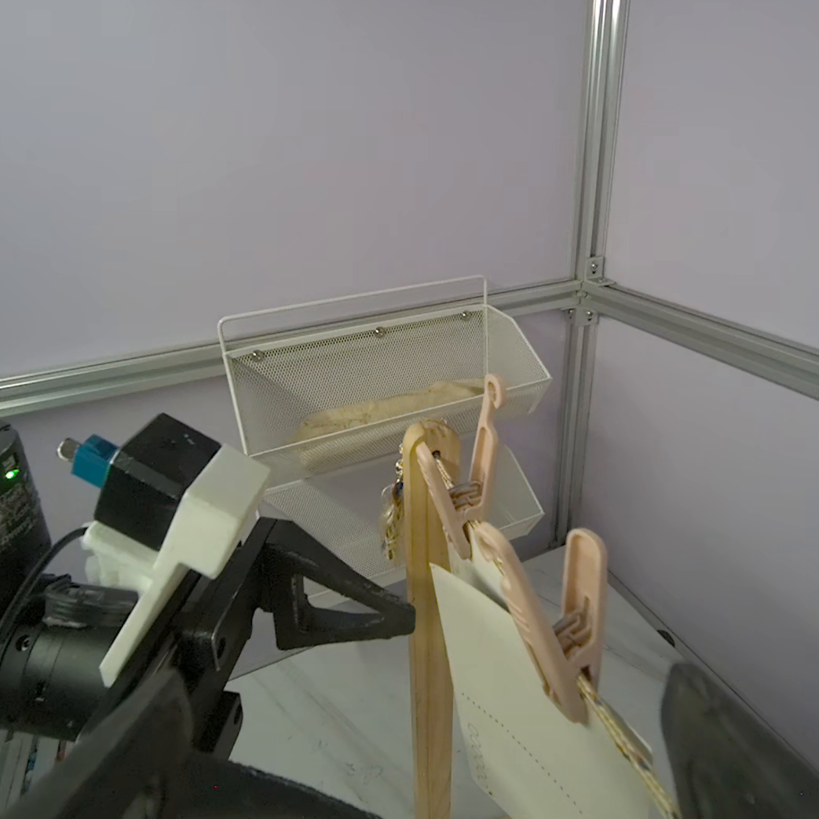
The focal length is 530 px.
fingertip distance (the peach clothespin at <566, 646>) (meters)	0.084
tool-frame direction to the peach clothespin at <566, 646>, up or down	down
